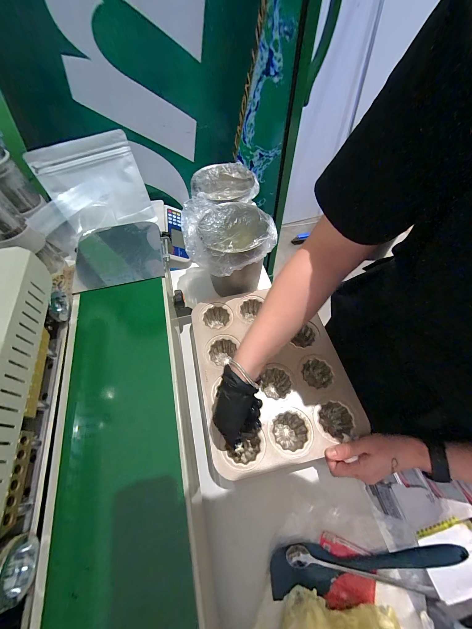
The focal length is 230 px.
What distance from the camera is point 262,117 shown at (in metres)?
0.58

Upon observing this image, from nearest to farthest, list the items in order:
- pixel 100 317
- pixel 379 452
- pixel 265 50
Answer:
pixel 379 452 → pixel 265 50 → pixel 100 317

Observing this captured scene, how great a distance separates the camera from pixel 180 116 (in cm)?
54.4

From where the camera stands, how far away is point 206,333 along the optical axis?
463 mm

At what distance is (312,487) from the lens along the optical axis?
37.3 centimetres

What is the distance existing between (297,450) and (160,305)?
855 mm

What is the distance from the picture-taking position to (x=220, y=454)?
365mm

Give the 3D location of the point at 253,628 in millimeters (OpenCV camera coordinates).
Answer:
(22, 398, 297)

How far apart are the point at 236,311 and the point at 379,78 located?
1735 mm

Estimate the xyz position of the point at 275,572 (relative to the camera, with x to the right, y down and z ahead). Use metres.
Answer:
(0.055, 0.361, 0.328)

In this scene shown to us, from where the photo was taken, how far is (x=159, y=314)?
1.07 meters

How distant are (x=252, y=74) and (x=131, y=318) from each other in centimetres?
87.5

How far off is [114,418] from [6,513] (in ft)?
2.06

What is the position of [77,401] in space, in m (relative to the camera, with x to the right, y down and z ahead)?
(-0.501, 0.276, 0.740)

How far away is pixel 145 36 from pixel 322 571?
0.93 meters

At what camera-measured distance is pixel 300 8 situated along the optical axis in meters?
0.45

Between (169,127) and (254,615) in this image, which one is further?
(169,127)

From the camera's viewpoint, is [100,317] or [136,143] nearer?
[136,143]

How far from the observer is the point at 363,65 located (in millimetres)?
1189

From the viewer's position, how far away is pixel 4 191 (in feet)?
1.60

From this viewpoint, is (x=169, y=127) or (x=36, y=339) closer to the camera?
(x=36, y=339)

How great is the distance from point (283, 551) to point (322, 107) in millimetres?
1809

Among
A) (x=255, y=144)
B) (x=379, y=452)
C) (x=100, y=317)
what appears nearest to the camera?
(x=379, y=452)
